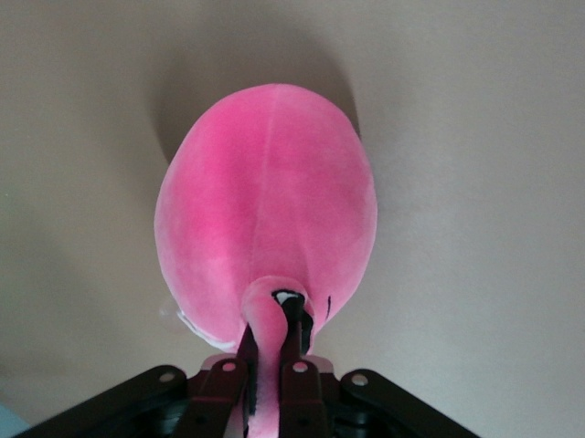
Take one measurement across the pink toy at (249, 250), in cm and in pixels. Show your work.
Physical span ≈ 14.4 cm
Edge pixels: (203, 337), (330, 102)
Span in the image = √((330 - 203)² + (337 - 102)²) = 267 px
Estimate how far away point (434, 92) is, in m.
0.23
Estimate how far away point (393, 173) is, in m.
0.27
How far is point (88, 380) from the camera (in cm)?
56.0
